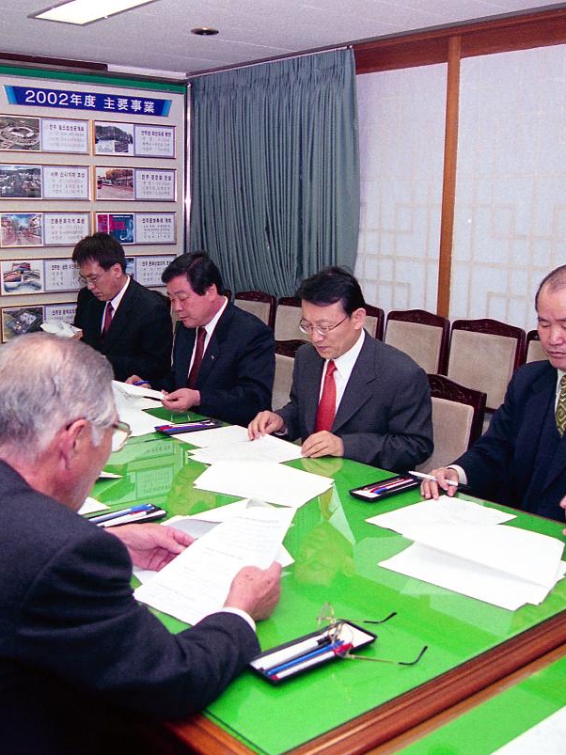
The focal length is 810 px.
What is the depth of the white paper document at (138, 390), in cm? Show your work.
Endpoints: (113, 386), (164, 394)
Real size ≈ 21.6 cm
Apparent size = sqrt((164 - 113)^2 + (394 - 386)^2) = 52 px
Depth = focal length * real size / apparent size = 810 * 21.6 / 52 = 336.5 cm
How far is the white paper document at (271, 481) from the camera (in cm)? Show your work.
Endpoints: (205, 469), (325, 492)
Real size ≈ 34.0 cm
Apparent size = sqrt((325 - 205)^2 + (492 - 469)^2) = 122 px
Depth = focal length * real size / apparent size = 810 * 34.0 / 122 = 225.7 cm
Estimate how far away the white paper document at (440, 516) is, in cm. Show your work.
Endpoints: (366, 520), (515, 516)
Real size ≈ 37.2 cm
Apparent size = sqrt((515 - 366)^2 + (520 - 516)^2) = 149 px
Depth = focal length * real size / apparent size = 810 * 37.2 / 149 = 202.2 cm
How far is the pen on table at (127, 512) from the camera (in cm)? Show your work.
Endpoints: (91, 521), (156, 505)
Real size ≈ 16.5 cm
Apparent size = sqrt((156 - 91)^2 + (521 - 505)^2) = 67 px
Depth = focal length * real size / apparent size = 810 * 16.5 / 67 = 199.5 cm
